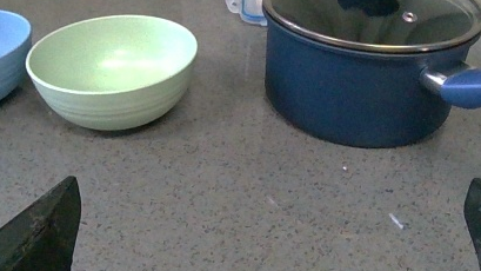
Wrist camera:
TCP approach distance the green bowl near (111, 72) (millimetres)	297
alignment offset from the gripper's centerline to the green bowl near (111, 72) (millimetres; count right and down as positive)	[-112, 133]
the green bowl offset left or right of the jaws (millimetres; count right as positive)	-112
